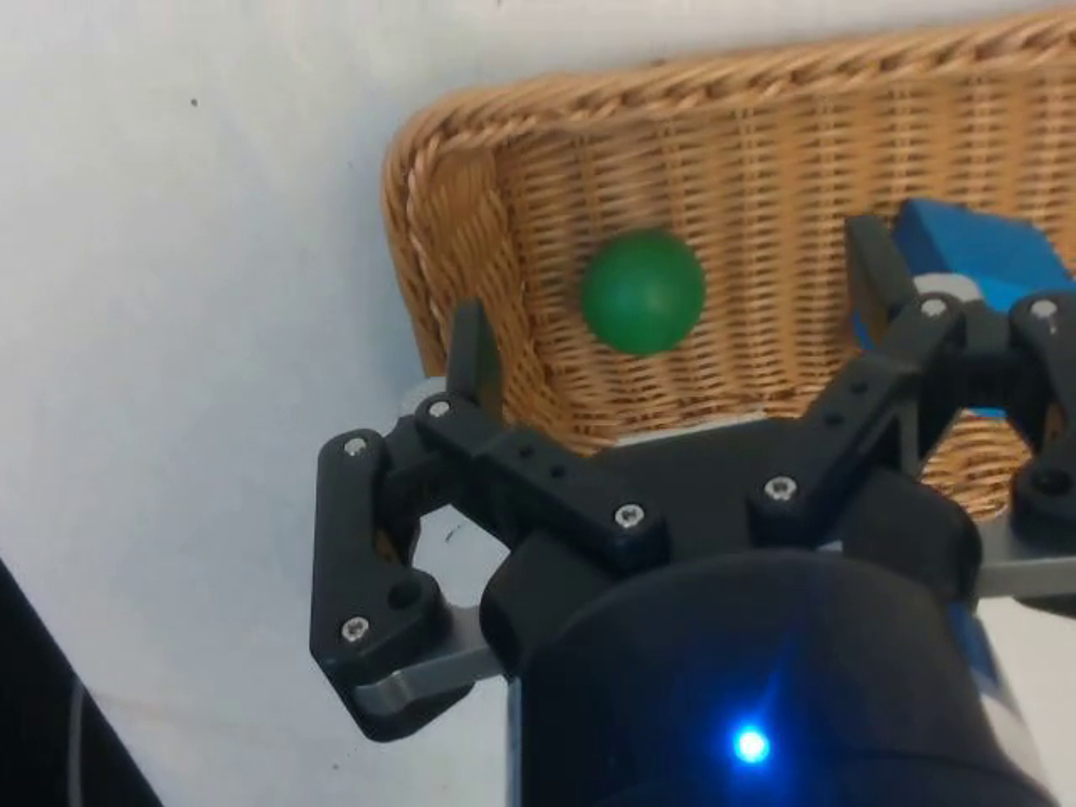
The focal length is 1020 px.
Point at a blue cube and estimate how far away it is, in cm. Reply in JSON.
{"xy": [982, 253], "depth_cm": 33.4}
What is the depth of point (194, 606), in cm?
52.4
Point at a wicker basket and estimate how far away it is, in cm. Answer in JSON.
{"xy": [755, 152], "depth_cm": 35.0}
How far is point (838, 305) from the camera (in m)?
0.388
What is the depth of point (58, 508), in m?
0.484
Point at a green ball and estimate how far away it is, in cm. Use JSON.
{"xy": [644, 291], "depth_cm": 34.7}
